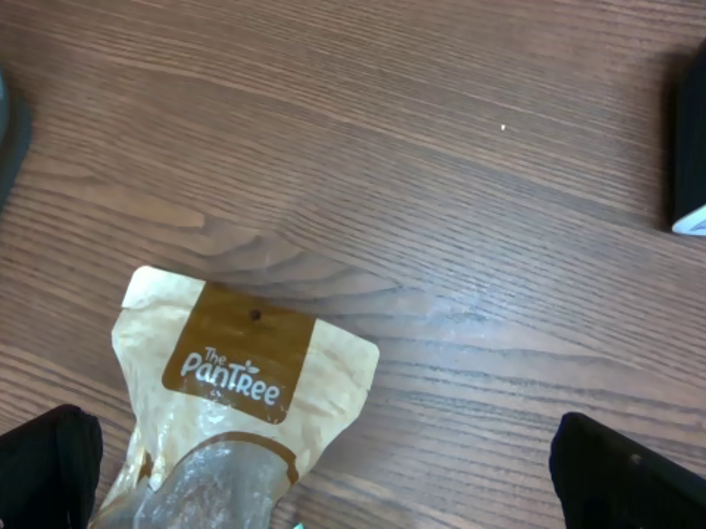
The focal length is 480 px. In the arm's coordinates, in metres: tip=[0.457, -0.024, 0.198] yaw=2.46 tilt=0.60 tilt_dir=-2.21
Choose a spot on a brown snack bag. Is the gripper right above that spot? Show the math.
Brown snack bag: at (239, 382)
Spot straight below the gripper: (326, 371)
Offset right in the image ≈ -0.045 m
Offset up in the image ≈ -0.006 m
Image right, in the arm's axes = (cos(yaw), sin(yaw)) = (cos(2.46), sin(2.46)) = (-0.777, 0.630)
Image up, in the arm's axes = (-sin(yaw), cos(yaw)) = (-0.630, -0.777)
Move = offset right × image right + offset up × image up = -0.045 × (-0.777, 0.630) + (-0.006) × (-0.630, -0.777) = (0.039, -0.024) m
Target = tip + move = (0.457, -0.024) + (0.039, -0.024) = (0.496, -0.048) m
Length of the move = √(0.039² + (-0.024)²) = 0.046 m
Lined up (within 0.02 m)? 0.046 ≥ 0.02, so no
